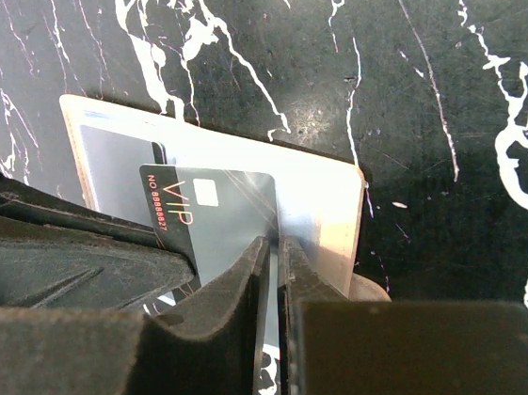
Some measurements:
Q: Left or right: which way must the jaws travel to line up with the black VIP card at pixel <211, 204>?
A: left
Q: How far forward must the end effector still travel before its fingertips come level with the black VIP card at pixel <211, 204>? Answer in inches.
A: 0.7
